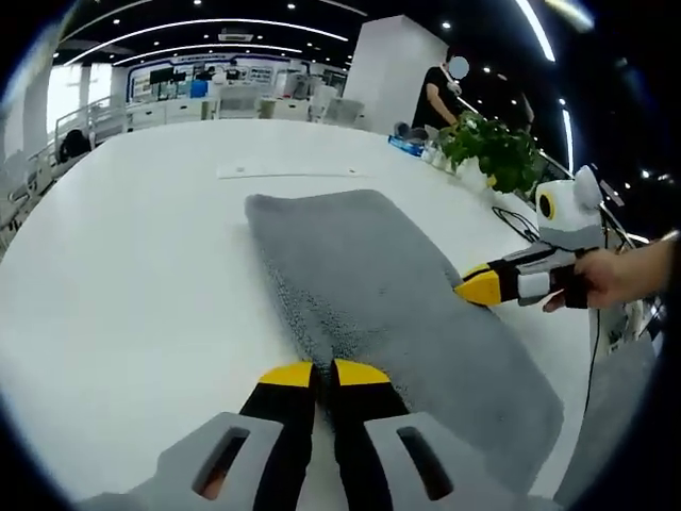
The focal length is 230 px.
> Please determine how far apart pixel [387, 273] and pixel [427, 116] are. [centimeters] No need to be exact. Don't use digits.
one hundred sixty-one centimetres
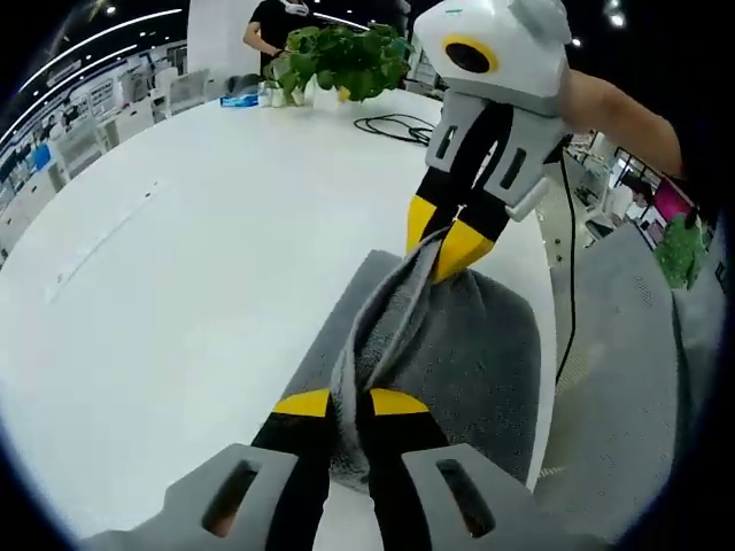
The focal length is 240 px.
> Please determine how far apart pixel [227, 382] and pixel [331, 319] are. [centimeters] No need to be exact. Don't use digits.
nine centimetres
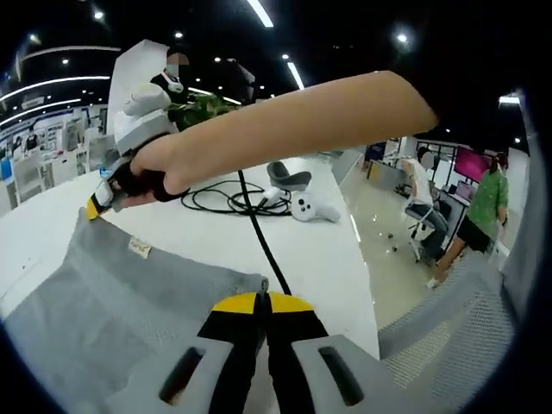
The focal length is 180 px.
> Please determine how far apart pixel [271, 107] and pixel [392, 233] are. [centimeters] No need to be exact. Don't use digits.
two hundred eighty-six centimetres
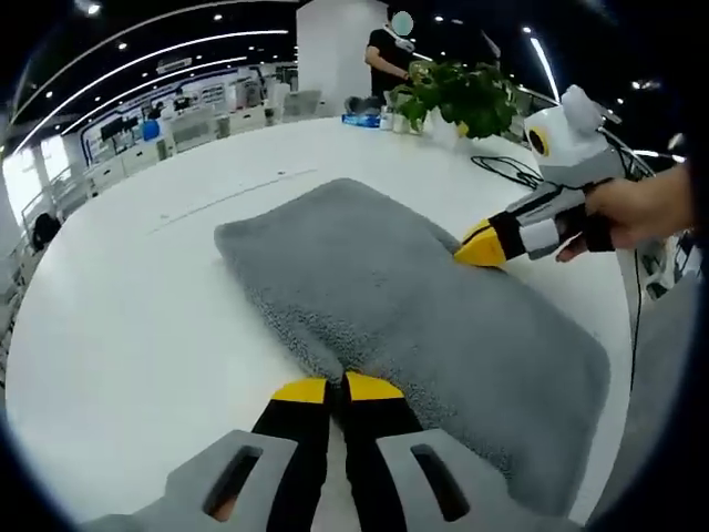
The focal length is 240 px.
> Please determine how far apart pixel [268, 428] and pixel [464, 122] are. [centimeters] No need to be exact. Don't use digits.
sixty-eight centimetres
